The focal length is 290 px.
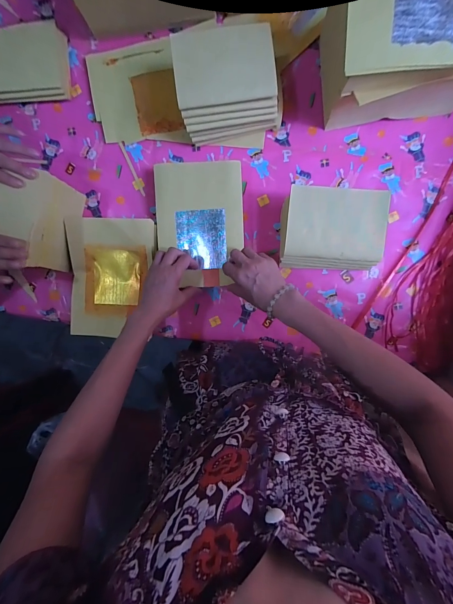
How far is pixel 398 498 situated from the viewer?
0.20 metres

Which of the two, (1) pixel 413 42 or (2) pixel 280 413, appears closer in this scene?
(2) pixel 280 413

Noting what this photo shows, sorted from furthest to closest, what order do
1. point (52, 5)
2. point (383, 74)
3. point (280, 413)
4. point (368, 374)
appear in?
point (52, 5)
point (383, 74)
point (368, 374)
point (280, 413)

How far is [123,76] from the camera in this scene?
553 mm

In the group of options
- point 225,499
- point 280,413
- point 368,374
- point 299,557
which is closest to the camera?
point 299,557

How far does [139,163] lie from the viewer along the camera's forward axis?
577 mm

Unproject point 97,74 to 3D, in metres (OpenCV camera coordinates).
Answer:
(-0.244, -0.430, 0.553)

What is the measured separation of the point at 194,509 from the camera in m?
0.19

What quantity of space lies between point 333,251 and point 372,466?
0.36m

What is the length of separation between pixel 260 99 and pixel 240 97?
3.3 cm

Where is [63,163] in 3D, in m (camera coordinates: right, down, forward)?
(-0.324, -0.276, 0.582)

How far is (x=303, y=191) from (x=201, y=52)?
269 millimetres

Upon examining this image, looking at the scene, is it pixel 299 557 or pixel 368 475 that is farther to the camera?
pixel 368 475

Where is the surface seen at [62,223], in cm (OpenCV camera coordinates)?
(-30.2, -14.4, 54.0)

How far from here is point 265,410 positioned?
0.29 meters

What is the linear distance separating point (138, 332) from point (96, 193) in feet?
1.08

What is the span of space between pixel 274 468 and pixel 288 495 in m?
0.03

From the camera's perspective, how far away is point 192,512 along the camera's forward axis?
0.19 metres

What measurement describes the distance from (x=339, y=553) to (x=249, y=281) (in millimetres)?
343

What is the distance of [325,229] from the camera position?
1.620ft

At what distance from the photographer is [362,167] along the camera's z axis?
0.56 m

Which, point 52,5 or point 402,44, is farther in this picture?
point 52,5

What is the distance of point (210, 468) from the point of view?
0.22m
